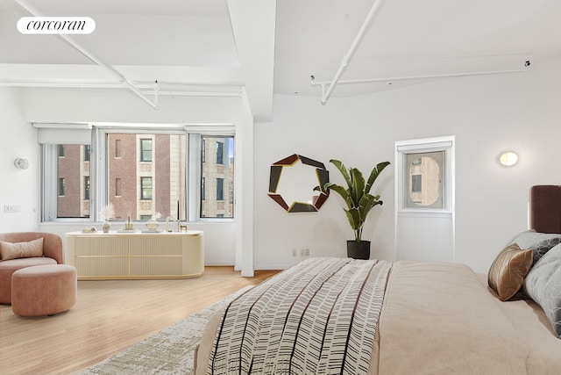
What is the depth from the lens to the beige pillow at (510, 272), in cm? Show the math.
Opposite edges: (527, 249), (501, 300)
True size across the view ~ 32.9 cm
Size in pixels = sqrt((527 - 501)**2 + (300 - 249)**2) = 57 px
Focal length ~ 410 px
Depth = focal length * true size / size in pixels = 410 * 32.9 / 57 = 236.6 cm
